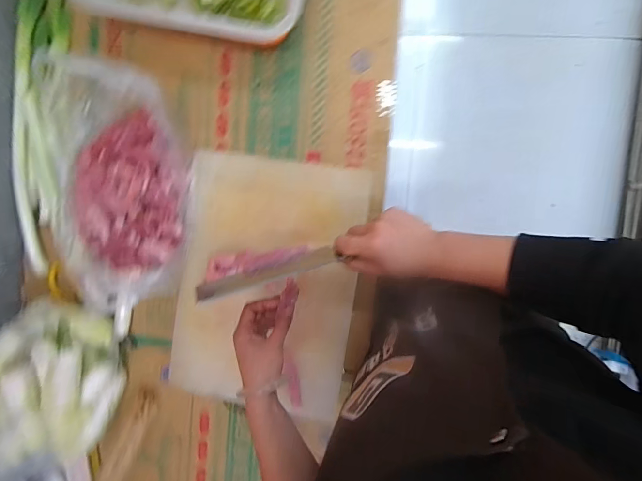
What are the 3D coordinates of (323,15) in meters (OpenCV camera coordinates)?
(0.004, -0.393, 0.613)

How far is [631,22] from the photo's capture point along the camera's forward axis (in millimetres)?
1341

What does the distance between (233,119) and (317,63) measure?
0.604 ft

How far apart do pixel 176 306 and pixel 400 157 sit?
1.101 metres

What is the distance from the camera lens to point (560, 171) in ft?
4.471

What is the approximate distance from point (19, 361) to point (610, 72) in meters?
1.910

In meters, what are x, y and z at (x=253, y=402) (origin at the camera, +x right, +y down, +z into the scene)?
(-0.088, 0.210, 0.455)

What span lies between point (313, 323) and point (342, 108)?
0.387 metres

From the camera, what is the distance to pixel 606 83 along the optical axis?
127.7 cm

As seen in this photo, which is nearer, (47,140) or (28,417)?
(28,417)

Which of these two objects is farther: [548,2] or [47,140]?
[548,2]

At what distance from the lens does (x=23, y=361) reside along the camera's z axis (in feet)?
2.149

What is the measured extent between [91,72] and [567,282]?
27.98 inches

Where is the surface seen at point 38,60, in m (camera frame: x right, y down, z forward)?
(-0.587, -0.376, 0.731)

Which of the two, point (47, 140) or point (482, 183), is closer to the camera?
point (47, 140)

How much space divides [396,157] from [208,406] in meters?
1.152

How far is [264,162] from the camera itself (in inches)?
25.47

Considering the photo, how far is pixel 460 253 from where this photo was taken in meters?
0.398

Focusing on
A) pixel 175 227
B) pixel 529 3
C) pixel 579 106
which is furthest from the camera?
pixel 529 3

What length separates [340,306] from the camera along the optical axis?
631 millimetres

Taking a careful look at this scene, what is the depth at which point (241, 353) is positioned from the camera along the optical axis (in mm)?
474

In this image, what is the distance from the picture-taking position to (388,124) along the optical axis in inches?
24.02

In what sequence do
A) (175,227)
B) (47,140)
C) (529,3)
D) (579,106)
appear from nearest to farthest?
(175,227)
(47,140)
(579,106)
(529,3)
